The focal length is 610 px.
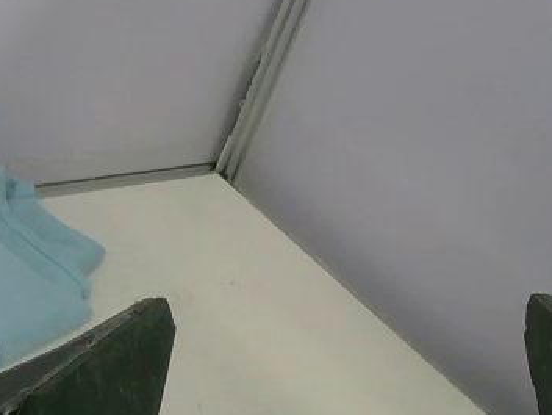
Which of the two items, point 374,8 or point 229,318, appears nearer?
point 229,318

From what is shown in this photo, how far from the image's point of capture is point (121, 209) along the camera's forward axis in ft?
3.058

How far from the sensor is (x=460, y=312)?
3.043ft

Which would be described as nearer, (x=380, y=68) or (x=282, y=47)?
(x=380, y=68)

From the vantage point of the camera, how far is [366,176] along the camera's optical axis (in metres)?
1.003

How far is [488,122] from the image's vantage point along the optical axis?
856 millimetres

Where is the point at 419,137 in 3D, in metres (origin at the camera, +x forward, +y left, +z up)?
(0.931, -0.224, 0.109)

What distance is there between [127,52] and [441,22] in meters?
0.454

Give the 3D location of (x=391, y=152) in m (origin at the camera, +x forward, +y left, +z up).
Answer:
(0.967, -0.186, 0.088)

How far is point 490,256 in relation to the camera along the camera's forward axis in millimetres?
883

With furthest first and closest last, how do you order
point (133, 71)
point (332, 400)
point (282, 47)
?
point (282, 47), point (133, 71), point (332, 400)

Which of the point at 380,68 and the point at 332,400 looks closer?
the point at 332,400

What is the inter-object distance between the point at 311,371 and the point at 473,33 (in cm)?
52.3

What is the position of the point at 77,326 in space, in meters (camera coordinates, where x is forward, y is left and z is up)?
(0.707, 0.218, -0.133)

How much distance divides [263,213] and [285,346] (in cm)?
38.8

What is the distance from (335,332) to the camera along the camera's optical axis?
87.9 cm

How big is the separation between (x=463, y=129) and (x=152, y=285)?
493mm

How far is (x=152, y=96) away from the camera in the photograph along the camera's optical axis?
98.6 cm

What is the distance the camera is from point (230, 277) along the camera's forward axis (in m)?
0.892

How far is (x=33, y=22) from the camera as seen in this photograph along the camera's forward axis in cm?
77.9

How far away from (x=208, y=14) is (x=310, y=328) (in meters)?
0.498

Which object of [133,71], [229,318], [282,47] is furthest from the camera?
[282,47]

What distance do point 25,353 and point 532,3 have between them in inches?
29.44
